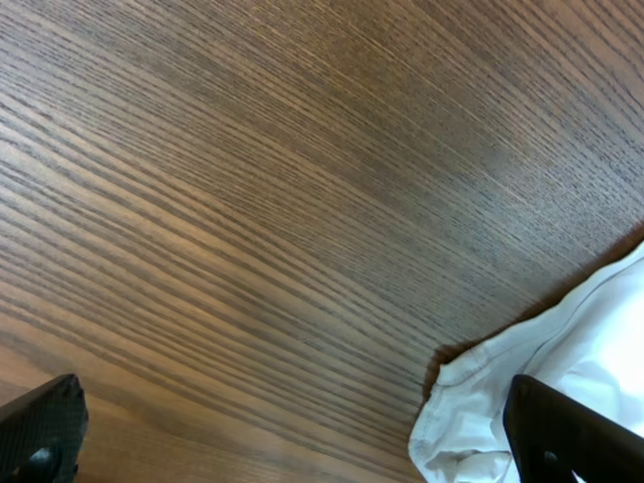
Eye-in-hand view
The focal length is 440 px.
* **the white cloth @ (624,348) axial distance ahead of gripper (cm):** 11
* **the white cloth left-right relation to gripper:** right
